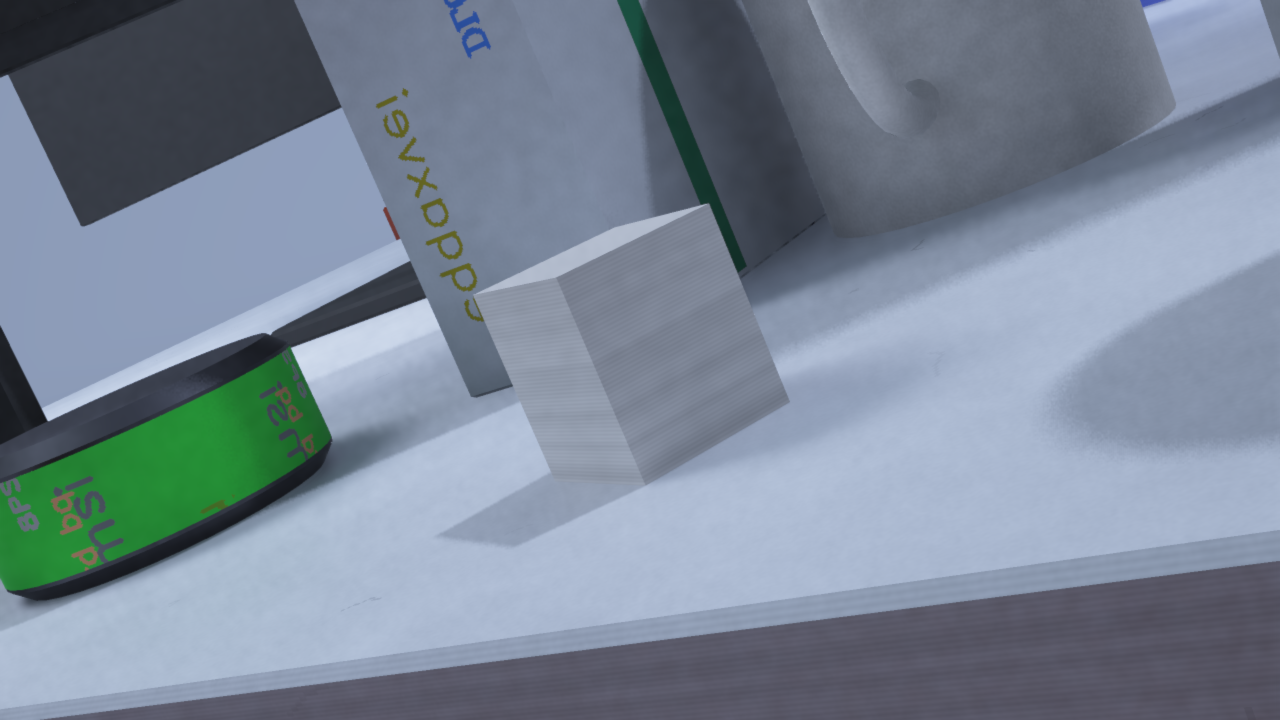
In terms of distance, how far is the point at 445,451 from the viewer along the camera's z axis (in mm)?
339

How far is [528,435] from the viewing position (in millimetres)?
319

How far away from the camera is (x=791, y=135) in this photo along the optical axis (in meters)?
0.45

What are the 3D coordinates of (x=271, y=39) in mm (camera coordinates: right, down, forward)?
(-195, -170, 832)

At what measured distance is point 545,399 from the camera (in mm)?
258

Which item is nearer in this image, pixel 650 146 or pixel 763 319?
pixel 763 319

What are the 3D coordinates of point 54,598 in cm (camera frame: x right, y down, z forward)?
(-13.5, 5.5, 36.2)

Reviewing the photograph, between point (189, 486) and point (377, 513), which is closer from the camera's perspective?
point (377, 513)

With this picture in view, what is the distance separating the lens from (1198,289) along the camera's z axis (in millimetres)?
221

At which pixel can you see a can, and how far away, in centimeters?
(155, 467), 34.8 centimeters

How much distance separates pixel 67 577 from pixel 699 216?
0.19 meters

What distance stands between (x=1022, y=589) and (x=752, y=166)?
281 millimetres

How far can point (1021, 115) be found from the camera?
1.175 feet

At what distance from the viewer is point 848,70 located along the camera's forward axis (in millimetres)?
332

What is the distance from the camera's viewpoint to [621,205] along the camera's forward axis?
36.4cm

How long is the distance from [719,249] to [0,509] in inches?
7.62

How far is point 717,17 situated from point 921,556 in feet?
0.94
